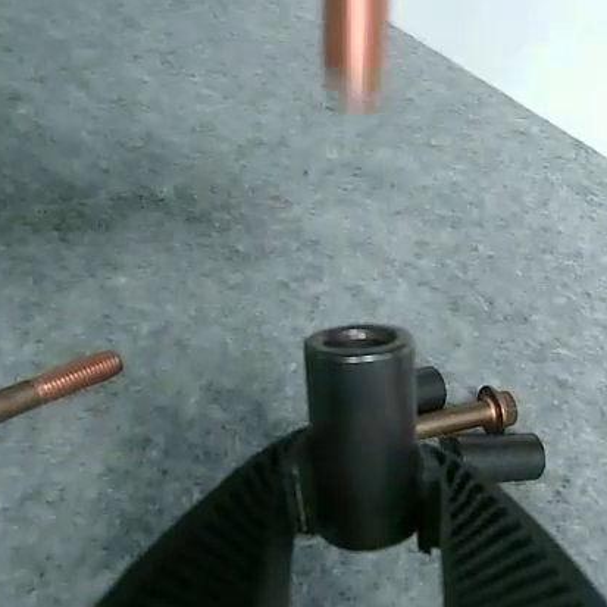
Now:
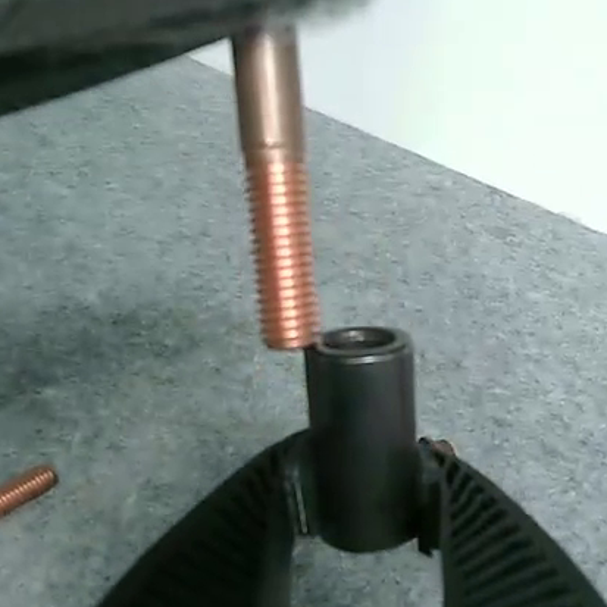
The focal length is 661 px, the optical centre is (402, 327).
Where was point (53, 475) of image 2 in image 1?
[119, 362]
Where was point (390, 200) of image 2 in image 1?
[472, 138]
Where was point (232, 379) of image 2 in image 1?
[300, 297]
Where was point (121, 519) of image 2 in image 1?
[182, 417]
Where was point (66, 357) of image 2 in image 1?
[139, 247]
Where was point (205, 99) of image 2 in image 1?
[293, 2]
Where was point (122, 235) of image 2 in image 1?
[201, 132]
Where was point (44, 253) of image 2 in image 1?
[123, 138]
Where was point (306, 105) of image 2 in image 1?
[393, 24]
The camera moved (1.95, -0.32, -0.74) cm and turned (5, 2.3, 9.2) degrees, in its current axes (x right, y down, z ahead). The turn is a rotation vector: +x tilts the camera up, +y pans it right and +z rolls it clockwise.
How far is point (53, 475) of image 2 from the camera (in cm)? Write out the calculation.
In image 1: (119, 362)
Lens distortion: small
Corrected for the turn = (119, 362) rotated by (-5, -2.3, -9.2) degrees = (98, 470)
Shift in x = 98 - 53 = 45 px
Pixels from centre = 98 - 402 = -304 px
Depth = (focal length · move right - pixels from centre · move ahead) / shift = (661 · 1.95 - (-304) · (-0.74)) / 45 = (1288.95 - 224.96) / 45 = 1063.99 / 45 = 23.6 cm
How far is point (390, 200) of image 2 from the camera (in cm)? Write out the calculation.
In image 1: (472, 138)
Lens distortion: small
Corrected for the turn = (472, 138) rotated by (-5, -2.3, -9.2) degrees = (418, 193)
Shift in x = 418 - 390 = 28 px
Pixels from centre = 418 - 402 = 16 px
Depth = (focal length · move right - pixels from centre · move ahead) / shift = (661 · 1.95 - 16 · (-0.74)) / 28 = (1288.95 - (-11.84)) / 28 = 1300.79 / 28 = 46.5 cm
